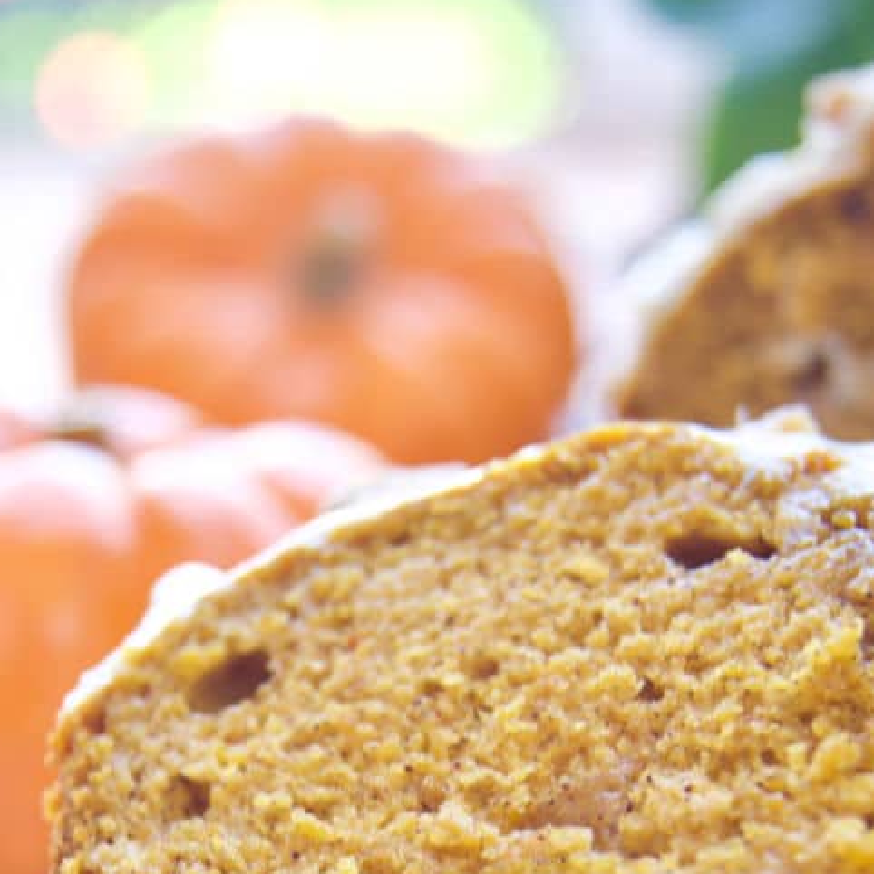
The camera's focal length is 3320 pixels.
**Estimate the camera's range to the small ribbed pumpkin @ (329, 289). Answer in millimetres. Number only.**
503

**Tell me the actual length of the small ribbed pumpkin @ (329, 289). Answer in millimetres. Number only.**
76

